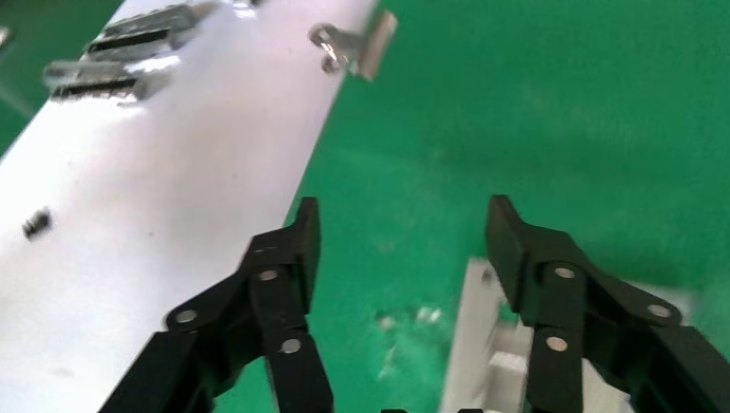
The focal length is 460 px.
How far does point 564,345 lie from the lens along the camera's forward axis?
0.094 metres

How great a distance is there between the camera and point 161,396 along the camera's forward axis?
0.085 meters

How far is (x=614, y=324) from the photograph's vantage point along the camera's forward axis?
10.8 cm

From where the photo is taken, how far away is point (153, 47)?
1.291 ft

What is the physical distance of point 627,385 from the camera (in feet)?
0.358

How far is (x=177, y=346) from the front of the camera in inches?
3.80

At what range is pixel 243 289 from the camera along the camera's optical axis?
0.117 m

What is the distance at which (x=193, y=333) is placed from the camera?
10.1 cm

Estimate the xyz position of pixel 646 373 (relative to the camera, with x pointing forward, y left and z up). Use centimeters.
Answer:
(10.1, -6.2, -3.7)

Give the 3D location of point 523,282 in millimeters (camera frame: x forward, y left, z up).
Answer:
(130, -45, -22)

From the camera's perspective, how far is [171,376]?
0.089 meters
